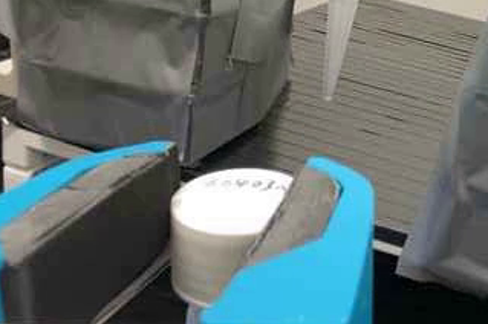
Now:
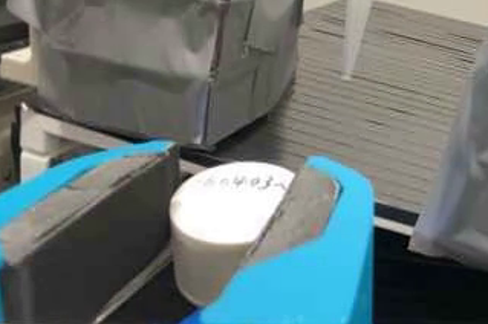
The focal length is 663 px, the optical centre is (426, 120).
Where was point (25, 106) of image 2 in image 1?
[6, 120]
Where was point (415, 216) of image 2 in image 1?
[403, 236]
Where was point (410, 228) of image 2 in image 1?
[399, 249]
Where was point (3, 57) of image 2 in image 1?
out of view
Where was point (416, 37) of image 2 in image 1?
[418, 36]
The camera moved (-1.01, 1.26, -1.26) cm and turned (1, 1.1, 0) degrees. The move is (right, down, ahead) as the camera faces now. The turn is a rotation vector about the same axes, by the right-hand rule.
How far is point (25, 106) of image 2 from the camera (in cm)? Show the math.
In image 1: (6, 120)
Lens distortion: too large to triangulate
Depth by eye ≈ 32.9 cm
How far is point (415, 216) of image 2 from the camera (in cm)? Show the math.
In image 1: (403, 236)
Lens distortion: small
Corrected for the turn = (403, 236) rotated by (-1, -1.1, 0) degrees = (390, 248)
Shift in y = 248 − 216 = 32 px
Pixels from centre = 248 − 120 = 128 px
Depth = (focal length × move down − pixels from centre × move ahead) / shift = (663 × 1.26 − 128 × (-1.26)) / 32 = (835.38 − (-161.28)) / 32 = 996.66 / 32 = 31.1 cm
